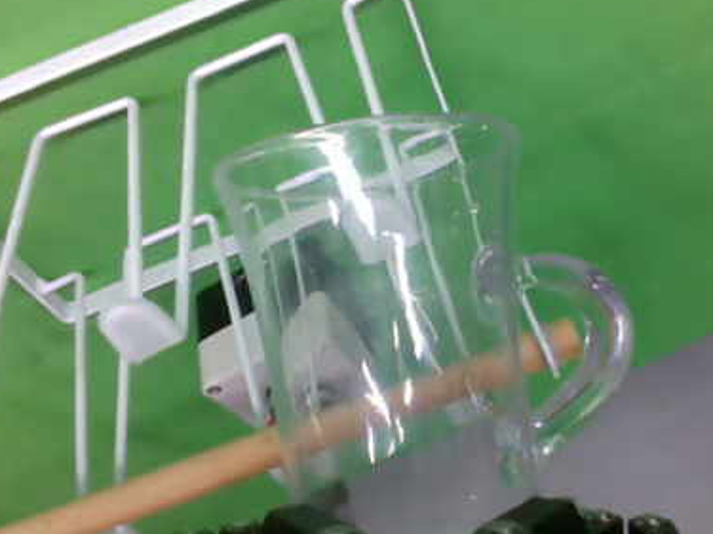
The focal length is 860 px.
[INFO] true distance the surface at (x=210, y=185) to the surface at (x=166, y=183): 2.1 cm.
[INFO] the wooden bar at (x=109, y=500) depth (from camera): 28.6 cm.
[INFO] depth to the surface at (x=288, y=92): 40.0 cm.
